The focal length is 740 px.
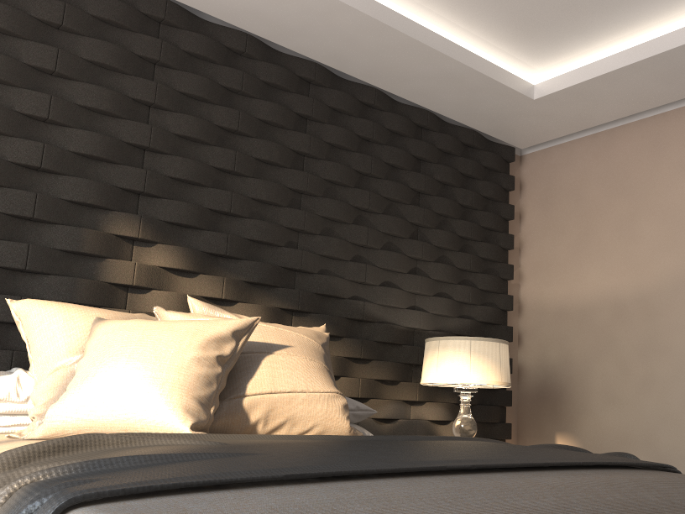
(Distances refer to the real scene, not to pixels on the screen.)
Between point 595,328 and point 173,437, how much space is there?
3.20 m

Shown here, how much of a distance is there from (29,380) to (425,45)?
2.30 metres

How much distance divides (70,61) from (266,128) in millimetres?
914

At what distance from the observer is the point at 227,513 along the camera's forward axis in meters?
1.09

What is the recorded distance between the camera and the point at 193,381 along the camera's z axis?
2.05m

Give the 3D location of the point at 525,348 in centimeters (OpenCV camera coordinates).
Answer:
(117, 59, 465)

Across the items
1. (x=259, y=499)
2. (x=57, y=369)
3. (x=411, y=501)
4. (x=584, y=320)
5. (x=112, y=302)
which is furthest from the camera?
(x=584, y=320)

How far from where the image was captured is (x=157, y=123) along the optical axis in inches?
132

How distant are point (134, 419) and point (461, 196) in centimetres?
287

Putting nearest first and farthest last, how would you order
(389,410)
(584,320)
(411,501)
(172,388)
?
(411,501)
(172,388)
(389,410)
(584,320)

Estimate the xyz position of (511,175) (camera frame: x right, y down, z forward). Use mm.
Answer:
(1108, -533, 4758)

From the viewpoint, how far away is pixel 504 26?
372 cm

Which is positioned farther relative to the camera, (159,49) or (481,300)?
(481,300)

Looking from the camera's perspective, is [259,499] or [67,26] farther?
[67,26]

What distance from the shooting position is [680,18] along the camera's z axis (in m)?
3.47

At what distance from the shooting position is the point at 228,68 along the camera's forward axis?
358cm

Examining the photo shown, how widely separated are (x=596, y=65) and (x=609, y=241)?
1074mm

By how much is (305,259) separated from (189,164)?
72 centimetres

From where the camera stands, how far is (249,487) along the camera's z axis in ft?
4.06

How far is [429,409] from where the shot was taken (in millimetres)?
4065

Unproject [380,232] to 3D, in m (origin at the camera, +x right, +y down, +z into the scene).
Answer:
(0.21, -0.13, 4.03)

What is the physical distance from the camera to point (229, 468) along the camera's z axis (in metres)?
1.28

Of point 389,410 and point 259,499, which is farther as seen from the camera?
point 389,410
